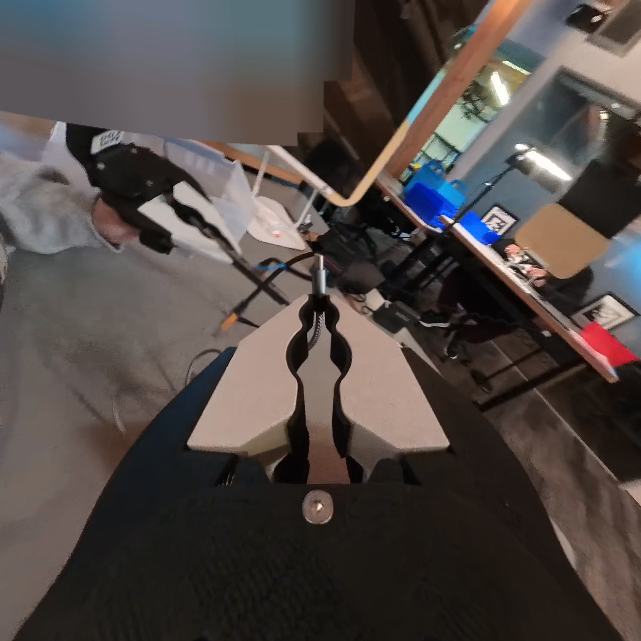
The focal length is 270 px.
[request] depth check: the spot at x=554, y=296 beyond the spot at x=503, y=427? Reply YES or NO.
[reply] NO
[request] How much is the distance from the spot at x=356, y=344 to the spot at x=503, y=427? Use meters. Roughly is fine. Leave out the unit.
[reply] 2.7
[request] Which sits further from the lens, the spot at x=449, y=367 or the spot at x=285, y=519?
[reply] spot at x=449, y=367
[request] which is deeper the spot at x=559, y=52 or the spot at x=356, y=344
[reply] spot at x=559, y=52
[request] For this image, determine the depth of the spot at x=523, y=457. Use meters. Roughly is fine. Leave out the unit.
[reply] 2.1
